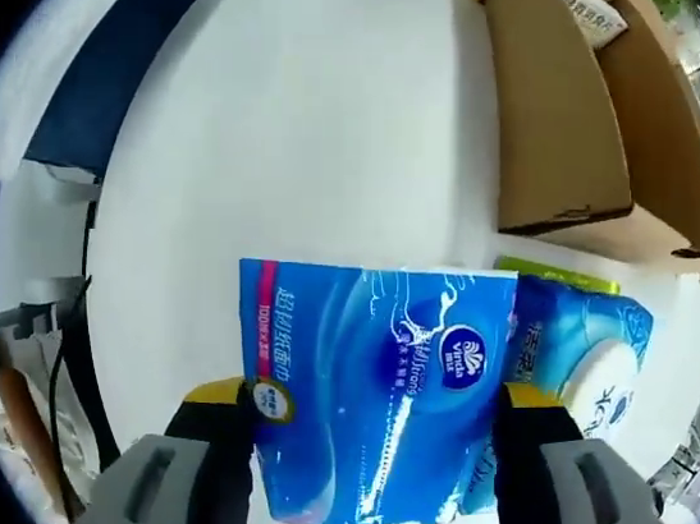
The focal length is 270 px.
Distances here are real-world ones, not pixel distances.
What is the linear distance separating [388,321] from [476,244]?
79 mm

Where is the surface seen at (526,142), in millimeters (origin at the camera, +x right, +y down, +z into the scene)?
(79, -55, 95)

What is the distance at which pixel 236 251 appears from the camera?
12.2 cm

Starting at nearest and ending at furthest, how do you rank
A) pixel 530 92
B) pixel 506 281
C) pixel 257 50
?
1. pixel 506 281
2. pixel 530 92
3. pixel 257 50

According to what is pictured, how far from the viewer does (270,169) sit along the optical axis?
0.394ft

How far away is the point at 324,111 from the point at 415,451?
143 millimetres

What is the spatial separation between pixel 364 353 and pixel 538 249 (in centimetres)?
11.1

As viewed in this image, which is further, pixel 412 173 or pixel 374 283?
pixel 412 173

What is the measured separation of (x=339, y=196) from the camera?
11.9 centimetres

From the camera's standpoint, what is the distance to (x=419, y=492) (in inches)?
2.38

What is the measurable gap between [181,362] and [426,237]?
15.0cm

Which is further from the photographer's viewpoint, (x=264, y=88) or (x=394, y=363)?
(x=264, y=88)

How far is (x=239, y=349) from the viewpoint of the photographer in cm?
12.4

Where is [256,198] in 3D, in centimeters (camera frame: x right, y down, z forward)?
(-4.5, -3.0, 12.1)

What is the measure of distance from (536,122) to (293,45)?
0.14 meters

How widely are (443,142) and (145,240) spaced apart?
172 mm

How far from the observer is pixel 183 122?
0.12 metres

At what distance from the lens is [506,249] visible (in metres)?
0.12

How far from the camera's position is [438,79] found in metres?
0.12

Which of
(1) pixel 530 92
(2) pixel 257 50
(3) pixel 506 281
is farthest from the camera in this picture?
(2) pixel 257 50

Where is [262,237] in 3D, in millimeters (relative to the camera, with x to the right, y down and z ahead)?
(-41, -12, 121)

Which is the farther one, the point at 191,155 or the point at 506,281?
the point at 191,155

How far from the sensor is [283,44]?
0.385 feet
